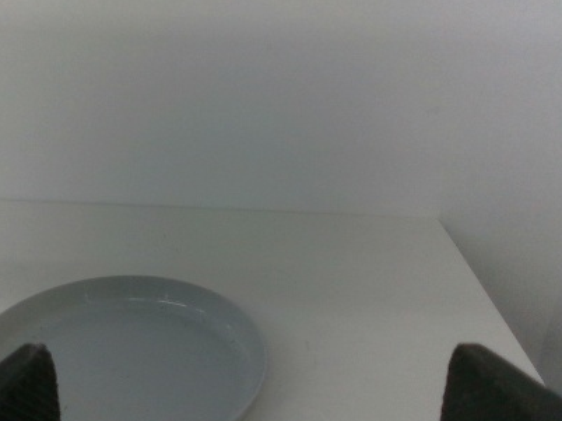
Along the tool's pointing axis, how far past the tip is the grey bowl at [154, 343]?

0.279 meters

With respect to the gripper, is the grey bowl located on the left or on the right?

left

